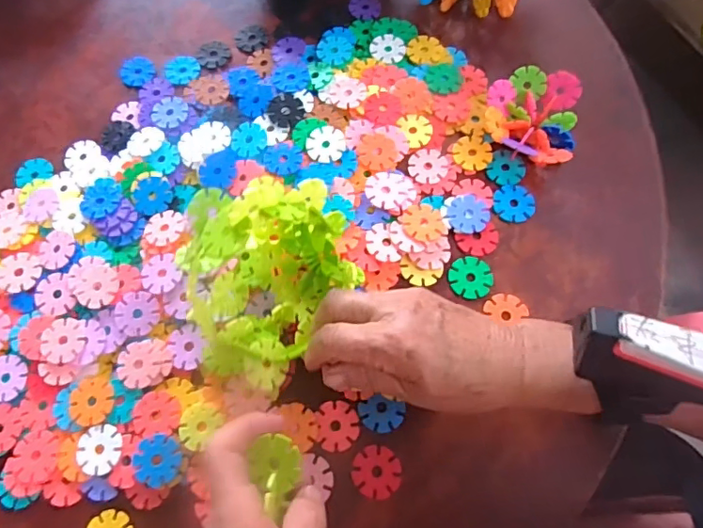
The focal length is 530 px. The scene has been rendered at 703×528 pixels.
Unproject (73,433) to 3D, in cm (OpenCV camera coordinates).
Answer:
(-19.3, 11.6, 36.5)

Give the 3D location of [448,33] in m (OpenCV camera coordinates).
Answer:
(0.092, -0.221, 0.492)

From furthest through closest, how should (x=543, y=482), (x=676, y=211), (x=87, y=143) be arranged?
(x=676, y=211) → (x=87, y=143) → (x=543, y=482)

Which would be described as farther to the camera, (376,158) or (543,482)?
(376,158)

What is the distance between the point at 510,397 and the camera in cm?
30.4

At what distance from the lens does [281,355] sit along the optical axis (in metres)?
0.34

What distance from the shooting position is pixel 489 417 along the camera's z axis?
372 millimetres

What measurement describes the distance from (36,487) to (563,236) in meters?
0.42

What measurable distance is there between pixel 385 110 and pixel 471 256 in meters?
0.14

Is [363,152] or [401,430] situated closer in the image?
[401,430]

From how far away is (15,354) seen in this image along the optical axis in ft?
1.24

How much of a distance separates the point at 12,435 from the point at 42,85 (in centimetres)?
30.4

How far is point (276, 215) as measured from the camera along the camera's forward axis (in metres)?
0.31

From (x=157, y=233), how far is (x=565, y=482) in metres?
0.34

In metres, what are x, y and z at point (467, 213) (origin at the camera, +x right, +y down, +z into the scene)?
(0.090, -0.041, 0.414)

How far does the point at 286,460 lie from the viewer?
29.6 centimetres

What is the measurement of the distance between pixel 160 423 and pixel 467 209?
27.3 cm

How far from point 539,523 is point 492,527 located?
3.0 centimetres

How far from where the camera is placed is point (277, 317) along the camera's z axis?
1.214ft

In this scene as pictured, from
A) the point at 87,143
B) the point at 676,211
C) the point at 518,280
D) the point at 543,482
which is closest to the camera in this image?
the point at 543,482

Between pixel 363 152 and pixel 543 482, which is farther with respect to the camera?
pixel 363 152

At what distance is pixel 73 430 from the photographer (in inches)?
14.39

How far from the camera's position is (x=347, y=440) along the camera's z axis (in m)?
0.37
